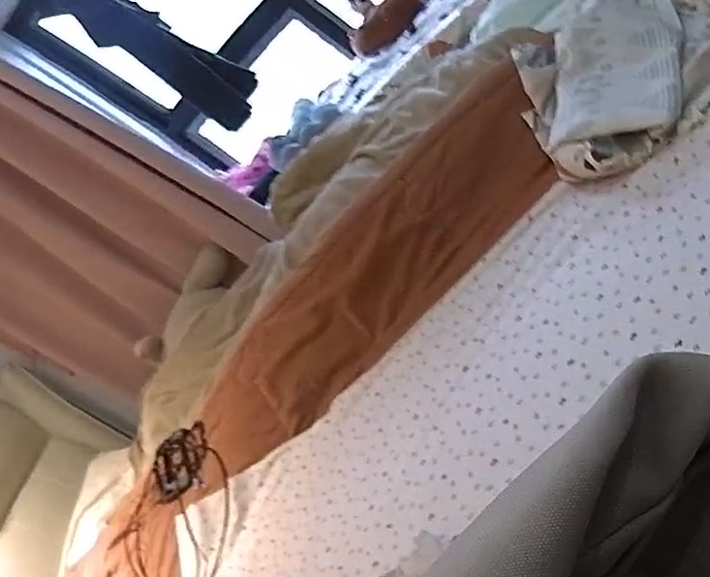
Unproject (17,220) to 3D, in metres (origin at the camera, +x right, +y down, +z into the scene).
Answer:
(-1.072, -0.284, 1.708)

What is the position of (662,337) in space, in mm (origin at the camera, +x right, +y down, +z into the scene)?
(246, 29, 438)

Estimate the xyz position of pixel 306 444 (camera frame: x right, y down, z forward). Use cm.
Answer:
(-7.9, 24.8, 93.4)

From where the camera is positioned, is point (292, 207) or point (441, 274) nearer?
point (441, 274)

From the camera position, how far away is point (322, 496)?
2.544 ft

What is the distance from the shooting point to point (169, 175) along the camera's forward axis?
1670 millimetres

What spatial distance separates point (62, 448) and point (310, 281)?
4.350 ft

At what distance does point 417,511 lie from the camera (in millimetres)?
566

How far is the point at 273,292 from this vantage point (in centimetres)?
107.2

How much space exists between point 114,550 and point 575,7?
53.49 inches

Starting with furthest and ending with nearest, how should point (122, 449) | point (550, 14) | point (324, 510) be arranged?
point (122, 449), point (550, 14), point (324, 510)

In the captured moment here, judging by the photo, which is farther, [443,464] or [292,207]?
[292,207]

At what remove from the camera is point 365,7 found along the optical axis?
2383 mm

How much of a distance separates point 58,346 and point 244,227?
78.6cm

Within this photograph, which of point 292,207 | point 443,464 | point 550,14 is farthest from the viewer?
point 292,207

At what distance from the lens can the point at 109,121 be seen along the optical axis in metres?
1.597

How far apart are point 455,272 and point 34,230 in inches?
57.48

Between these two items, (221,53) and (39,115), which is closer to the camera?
(39,115)

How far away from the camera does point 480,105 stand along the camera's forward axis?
3.045 ft

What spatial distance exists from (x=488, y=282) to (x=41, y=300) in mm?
1620

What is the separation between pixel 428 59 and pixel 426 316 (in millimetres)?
1029

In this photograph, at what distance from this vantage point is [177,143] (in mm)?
2635

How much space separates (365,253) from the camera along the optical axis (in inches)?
37.82
